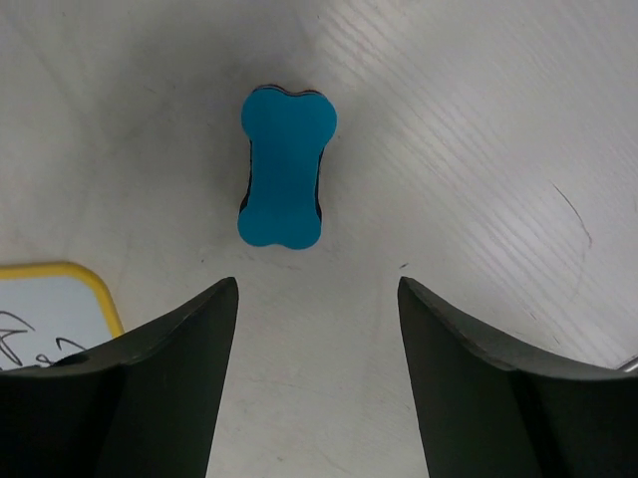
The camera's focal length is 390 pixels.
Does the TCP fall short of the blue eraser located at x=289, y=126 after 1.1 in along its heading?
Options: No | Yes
Yes

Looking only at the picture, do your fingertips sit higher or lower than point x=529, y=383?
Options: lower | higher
higher

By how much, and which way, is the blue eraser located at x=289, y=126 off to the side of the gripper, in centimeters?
left by 1.2 cm

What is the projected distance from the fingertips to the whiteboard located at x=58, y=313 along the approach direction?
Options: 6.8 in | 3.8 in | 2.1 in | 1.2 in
1.2 in

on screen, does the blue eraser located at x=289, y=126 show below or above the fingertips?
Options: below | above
above

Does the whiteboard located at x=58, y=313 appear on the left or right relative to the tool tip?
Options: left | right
left

